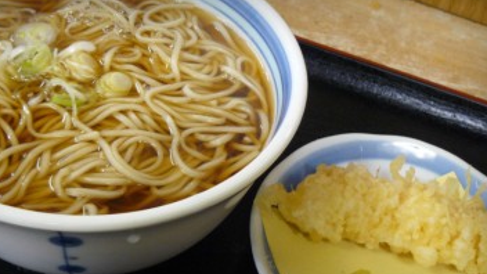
Looking at the chopped green onion @ (x=31, y=60), how wide is it? I need it in centimeters. 1.8 cm wide.
How far back from the lens is the chopped green onion @ (x=31, y=60)? I need it in centimeters. About 46.3 cm from the camera.
